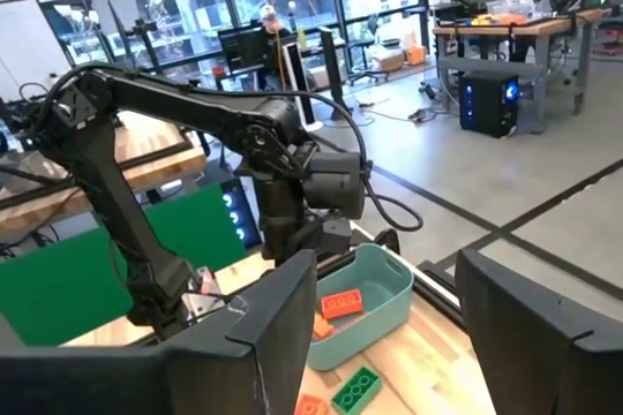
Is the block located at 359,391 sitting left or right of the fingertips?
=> Left.
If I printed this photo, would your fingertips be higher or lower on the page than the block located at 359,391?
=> Higher.
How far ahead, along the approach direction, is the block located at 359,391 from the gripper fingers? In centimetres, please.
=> Roughly 27.1 cm.
